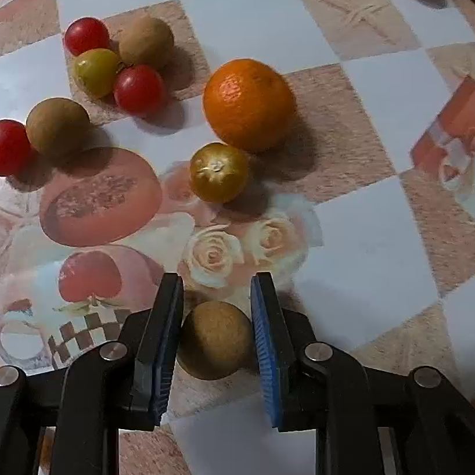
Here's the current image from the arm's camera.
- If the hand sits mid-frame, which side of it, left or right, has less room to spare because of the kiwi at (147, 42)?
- left
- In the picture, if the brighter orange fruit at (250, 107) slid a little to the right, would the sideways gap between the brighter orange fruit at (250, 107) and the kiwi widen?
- yes
